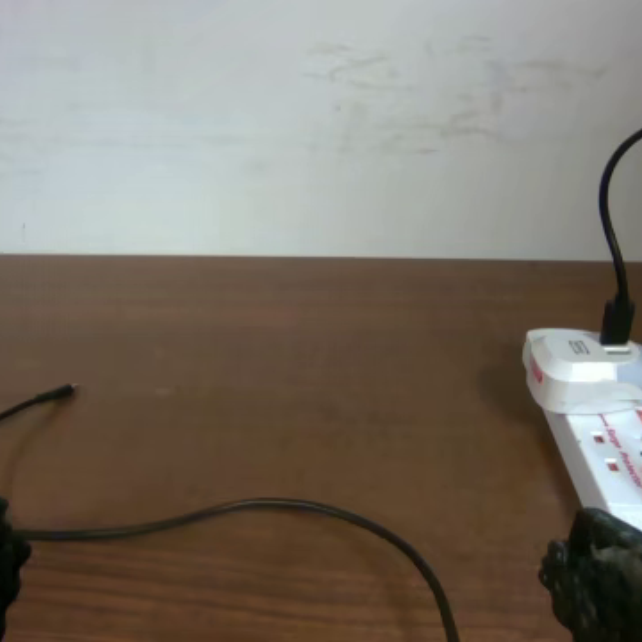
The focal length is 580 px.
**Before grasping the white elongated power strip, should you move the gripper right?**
Yes.

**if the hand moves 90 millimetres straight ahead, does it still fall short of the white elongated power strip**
Yes.

